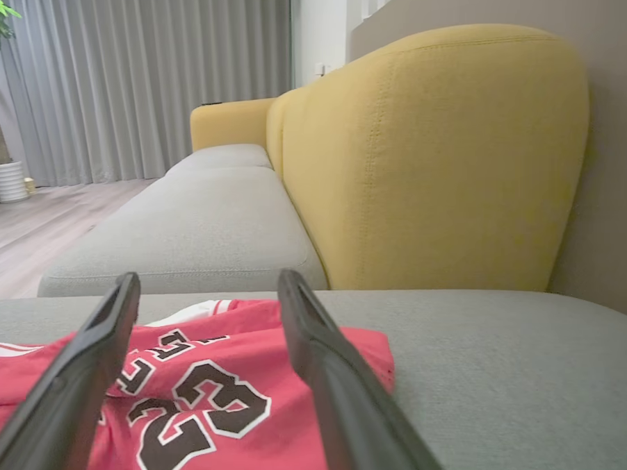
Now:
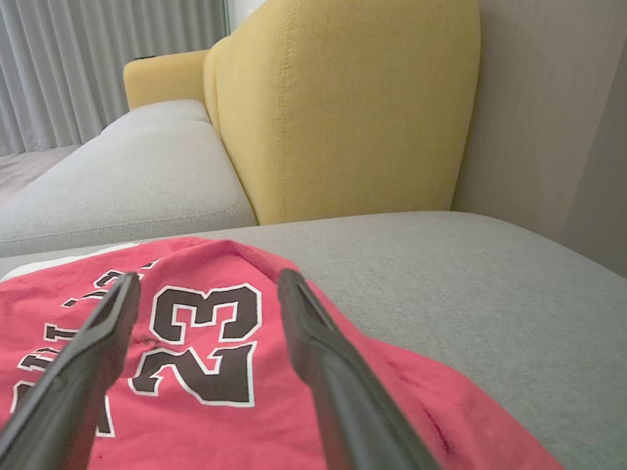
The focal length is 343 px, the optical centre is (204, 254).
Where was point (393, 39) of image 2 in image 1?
[494, 112]
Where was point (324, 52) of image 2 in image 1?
[419, 122]
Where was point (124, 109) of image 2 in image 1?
[187, 149]
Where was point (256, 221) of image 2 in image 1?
[327, 281]
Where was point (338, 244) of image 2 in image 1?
[434, 325]
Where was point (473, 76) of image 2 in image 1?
[581, 152]
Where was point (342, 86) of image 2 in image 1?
[436, 155]
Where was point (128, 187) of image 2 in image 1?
[199, 233]
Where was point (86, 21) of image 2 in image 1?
[160, 69]
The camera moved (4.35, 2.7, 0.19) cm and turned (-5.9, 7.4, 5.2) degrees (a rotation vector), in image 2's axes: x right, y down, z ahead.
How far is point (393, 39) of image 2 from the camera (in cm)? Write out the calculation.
In image 1: (494, 112)
Lens distortion: too large to triangulate
Estimated depth: about 43.1 cm
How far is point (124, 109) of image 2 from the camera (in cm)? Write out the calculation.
In image 1: (187, 149)
Lens distortion: small
Corrected for the turn = (187, 149) rotated by (5.9, -7.4, -5.2) degrees = (129, 111)
Shift in x = 129 - 124 = 5 px, too small to triangulate
Estimated depth: about 353.1 cm
